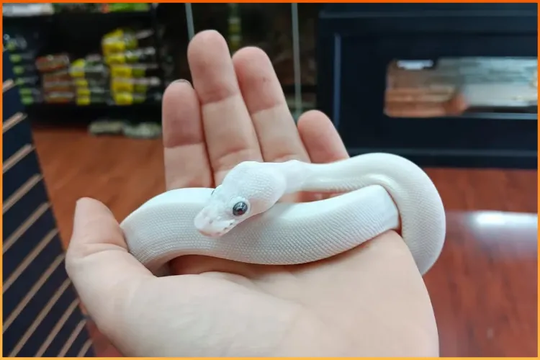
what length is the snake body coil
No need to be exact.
about 0.13 metres

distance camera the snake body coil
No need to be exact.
about 0.33 metres

